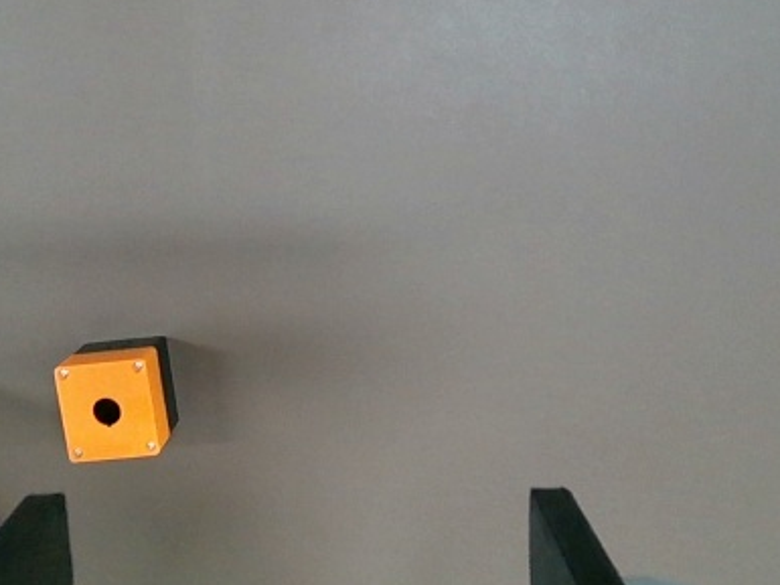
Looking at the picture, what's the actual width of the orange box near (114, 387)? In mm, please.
86

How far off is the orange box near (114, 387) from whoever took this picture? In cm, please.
59.4

